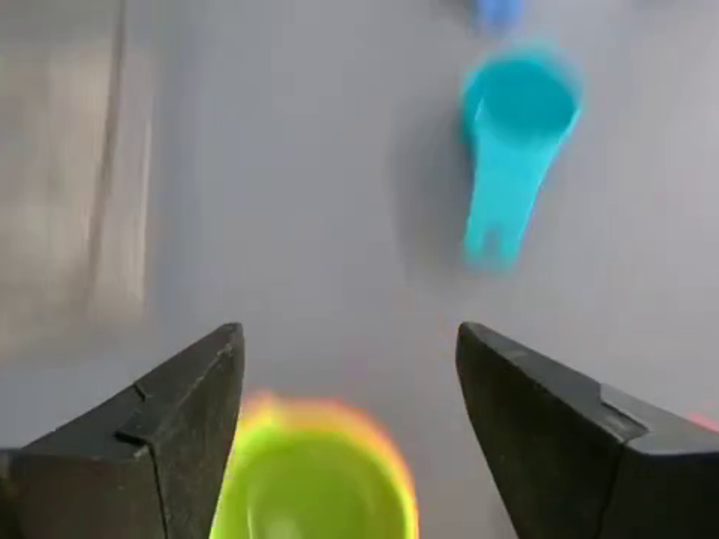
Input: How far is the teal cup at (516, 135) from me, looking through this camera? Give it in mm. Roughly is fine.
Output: 287 mm
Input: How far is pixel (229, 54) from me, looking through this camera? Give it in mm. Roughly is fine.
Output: 331 mm
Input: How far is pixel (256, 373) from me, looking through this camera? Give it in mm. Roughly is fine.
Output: 257 mm
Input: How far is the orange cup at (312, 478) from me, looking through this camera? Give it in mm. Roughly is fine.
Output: 210 mm
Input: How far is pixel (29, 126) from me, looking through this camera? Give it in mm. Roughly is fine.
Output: 304 mm
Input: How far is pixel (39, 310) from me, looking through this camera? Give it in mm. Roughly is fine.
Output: 262 mm
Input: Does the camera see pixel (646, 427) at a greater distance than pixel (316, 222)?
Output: Nope
